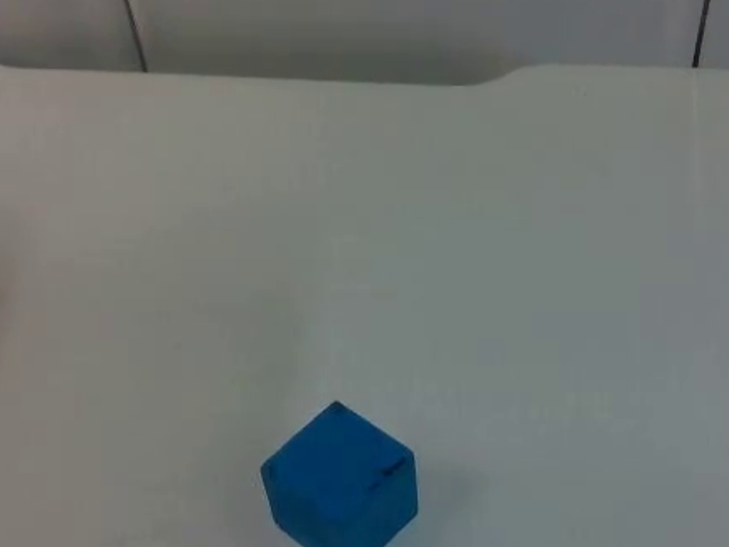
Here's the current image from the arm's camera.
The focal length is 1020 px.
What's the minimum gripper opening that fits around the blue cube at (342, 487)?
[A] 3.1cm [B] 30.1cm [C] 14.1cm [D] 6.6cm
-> [D] 6.6cm
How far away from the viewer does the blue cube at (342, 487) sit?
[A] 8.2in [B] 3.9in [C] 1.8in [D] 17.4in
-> [D] 17.4in
